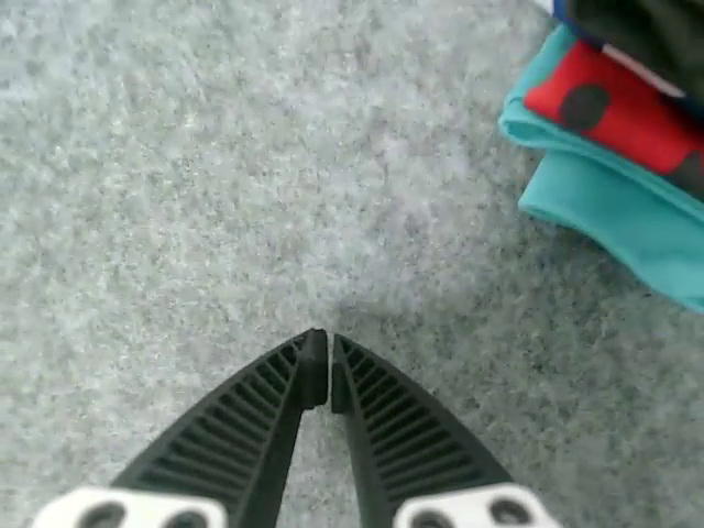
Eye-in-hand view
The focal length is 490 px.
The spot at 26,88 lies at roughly 0.160 m from the camera.
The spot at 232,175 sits 0.149 m from the camera.
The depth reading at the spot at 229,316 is 0.141 m.
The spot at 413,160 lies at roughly 0.146 m from the camera.
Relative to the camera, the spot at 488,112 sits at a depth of 0.146 m.
